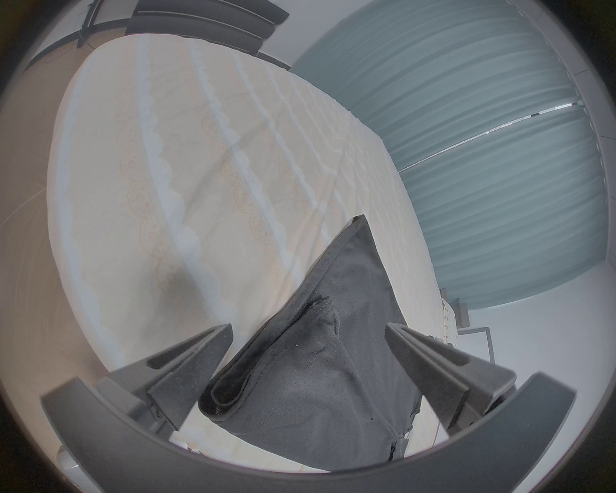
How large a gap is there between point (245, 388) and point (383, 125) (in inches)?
69.44

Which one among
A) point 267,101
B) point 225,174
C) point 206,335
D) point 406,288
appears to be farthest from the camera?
point 406,288

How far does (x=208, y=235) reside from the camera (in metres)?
0.108

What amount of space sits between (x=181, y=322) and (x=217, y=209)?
0.273 ft

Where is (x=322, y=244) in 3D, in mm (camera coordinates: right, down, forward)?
(18, -2, 194)

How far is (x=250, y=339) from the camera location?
107mm

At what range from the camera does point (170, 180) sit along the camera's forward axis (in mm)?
94

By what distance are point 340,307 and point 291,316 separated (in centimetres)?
7.0

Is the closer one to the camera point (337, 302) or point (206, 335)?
point (206, 335)

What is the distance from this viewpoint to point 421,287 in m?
0.586

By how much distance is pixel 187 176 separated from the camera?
0.340 ft

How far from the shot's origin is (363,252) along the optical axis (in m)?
0.249

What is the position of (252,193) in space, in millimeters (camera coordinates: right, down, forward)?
(-49, -48, 144)

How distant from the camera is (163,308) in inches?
3.01

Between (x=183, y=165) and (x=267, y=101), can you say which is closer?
(x=183, y=165)

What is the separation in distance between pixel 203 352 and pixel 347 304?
162 mm

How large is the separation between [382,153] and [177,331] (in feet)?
3.396

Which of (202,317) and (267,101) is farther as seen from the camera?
(267,101)

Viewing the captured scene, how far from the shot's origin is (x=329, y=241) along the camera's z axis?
0.207 m

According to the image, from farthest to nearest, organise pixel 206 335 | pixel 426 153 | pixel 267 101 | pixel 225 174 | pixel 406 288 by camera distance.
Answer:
pixel 426 153 > pixel 406 288 > pixel 267 101 > pixel 225 174 > pixel 206 335

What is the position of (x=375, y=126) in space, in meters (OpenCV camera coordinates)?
(0.619, -1.081, 1.234)

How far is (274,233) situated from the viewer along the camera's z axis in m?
0.150

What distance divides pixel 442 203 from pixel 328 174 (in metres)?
1.522
